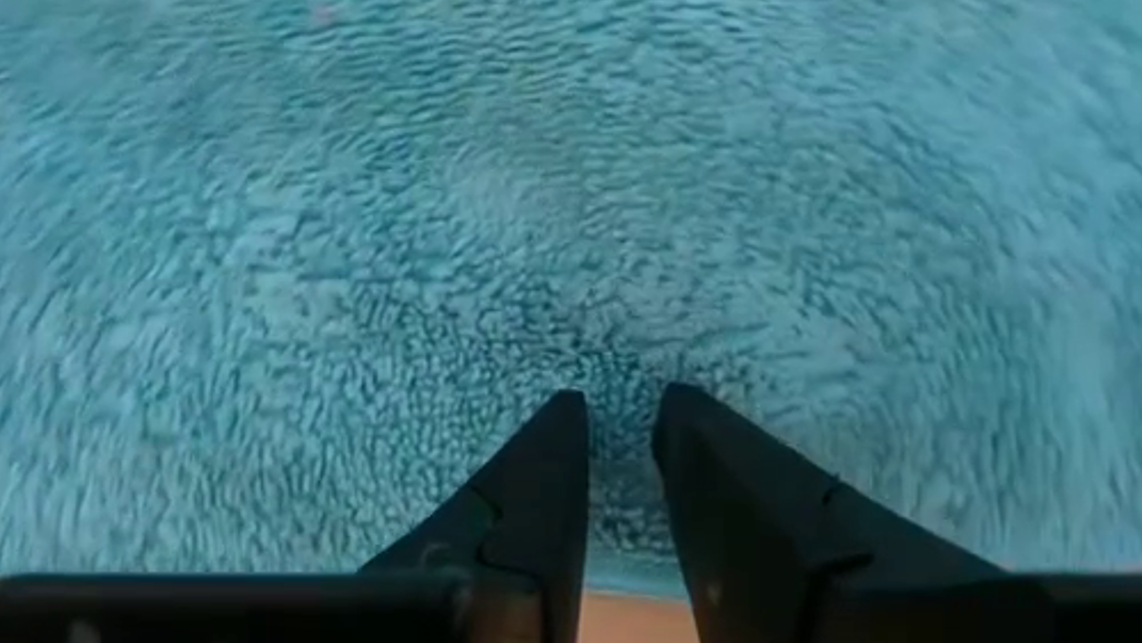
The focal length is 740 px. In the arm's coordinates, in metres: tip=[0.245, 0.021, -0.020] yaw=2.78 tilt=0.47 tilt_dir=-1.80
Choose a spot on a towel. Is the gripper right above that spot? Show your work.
Towel: pixel (328, 161)
Spot straight below the gripper: (615, 424)
Error right in the picture ≈ -0.041 m
Error up in the picture ≈ 0.039 m
Picture right, in the arm's axes = (cos(yaw), sin(yaw)) = (cos(2.78), sin(2.78)) = (-0.935, 0.354)
Picture up, in the arm's axes = (-sin(yaw), cos(yaw)) = (-0.354, -0.935)
Move = error right · picture right + error up · picture up = -0.041 · (-0.935, 0.354) + 0.039 · (-0.354, -0.935) = (0.025, -0.051) m
Goal = tip + move = (0.245, 0.021) + (0.025, -0.051) = (0.270, -0.030) m
Length of the move = √(0.025² + (-0.051)²) = 0.057 m
Lined up (within 0.02 m)? 0.057 ≥ 0.02, so no
